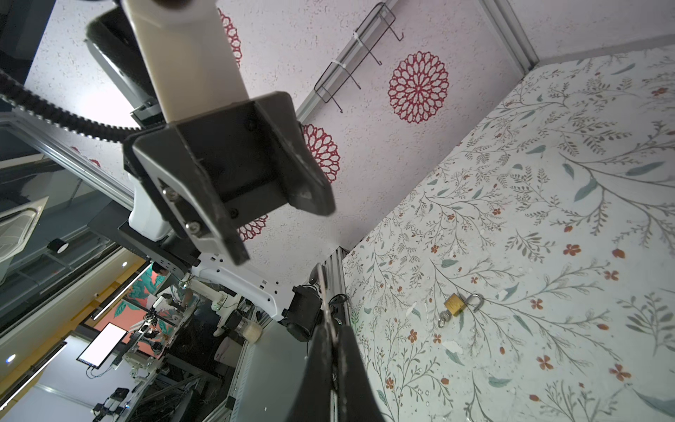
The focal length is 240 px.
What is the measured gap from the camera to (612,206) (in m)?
0.294

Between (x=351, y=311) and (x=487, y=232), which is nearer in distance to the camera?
(x=487, y=232)

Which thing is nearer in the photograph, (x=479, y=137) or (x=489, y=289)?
(x=489, y=289)

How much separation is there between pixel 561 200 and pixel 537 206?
0.094 ft

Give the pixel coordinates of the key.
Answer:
(323, 292)

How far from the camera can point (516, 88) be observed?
0.589m

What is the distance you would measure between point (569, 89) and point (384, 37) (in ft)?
1.349

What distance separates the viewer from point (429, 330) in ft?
1.252

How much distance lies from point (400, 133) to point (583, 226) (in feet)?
1.556

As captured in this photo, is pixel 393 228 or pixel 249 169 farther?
pixel 393 228

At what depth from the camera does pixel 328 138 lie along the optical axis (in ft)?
2.273

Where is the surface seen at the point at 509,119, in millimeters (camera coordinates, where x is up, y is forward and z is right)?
(184, 540, 398)

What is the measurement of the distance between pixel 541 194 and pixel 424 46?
0.464 m

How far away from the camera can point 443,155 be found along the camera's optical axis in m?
0.736

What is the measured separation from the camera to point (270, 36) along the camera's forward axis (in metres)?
0.593

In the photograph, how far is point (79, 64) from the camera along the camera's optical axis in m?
0.569

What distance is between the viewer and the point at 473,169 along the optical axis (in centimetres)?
53.3

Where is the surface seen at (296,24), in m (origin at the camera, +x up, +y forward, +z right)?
(0.423, 0.587, -0.097)

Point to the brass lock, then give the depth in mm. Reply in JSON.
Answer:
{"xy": [454, 305], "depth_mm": 363}
